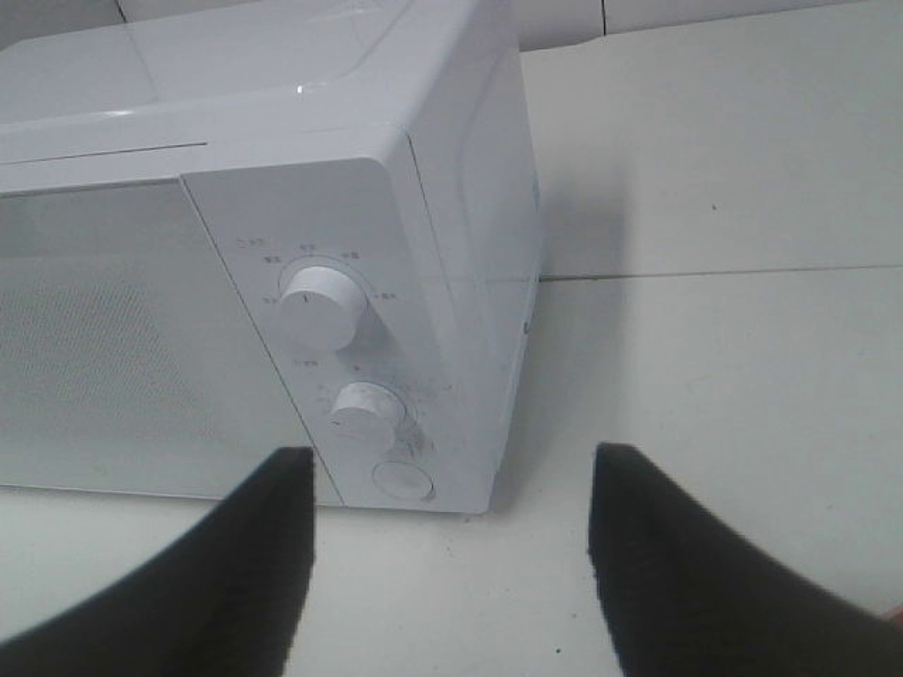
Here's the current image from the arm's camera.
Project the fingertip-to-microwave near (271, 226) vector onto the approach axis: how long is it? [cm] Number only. 19.6
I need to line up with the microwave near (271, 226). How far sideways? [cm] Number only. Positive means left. 7.3
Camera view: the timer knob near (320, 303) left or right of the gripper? left
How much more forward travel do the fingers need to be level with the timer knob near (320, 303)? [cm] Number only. 18.6
